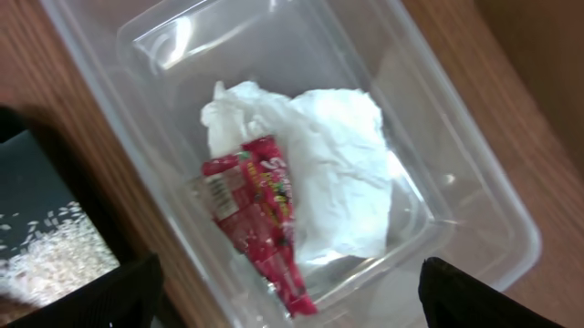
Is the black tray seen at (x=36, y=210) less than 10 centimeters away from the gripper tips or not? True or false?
False
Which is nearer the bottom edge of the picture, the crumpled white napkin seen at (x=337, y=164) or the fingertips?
The fingertips
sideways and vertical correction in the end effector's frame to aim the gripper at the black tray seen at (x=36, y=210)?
22.5 centimeters left; 7.7 centimeters down
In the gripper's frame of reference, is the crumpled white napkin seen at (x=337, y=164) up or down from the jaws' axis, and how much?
4.1 centimeters down
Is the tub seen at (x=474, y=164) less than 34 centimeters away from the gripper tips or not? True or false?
True
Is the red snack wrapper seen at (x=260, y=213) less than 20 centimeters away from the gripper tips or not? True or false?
True
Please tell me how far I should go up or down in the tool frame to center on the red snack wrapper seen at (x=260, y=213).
5.6 centimeters down
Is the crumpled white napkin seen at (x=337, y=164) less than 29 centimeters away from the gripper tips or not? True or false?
True
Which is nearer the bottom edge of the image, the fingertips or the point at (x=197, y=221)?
The fingertips
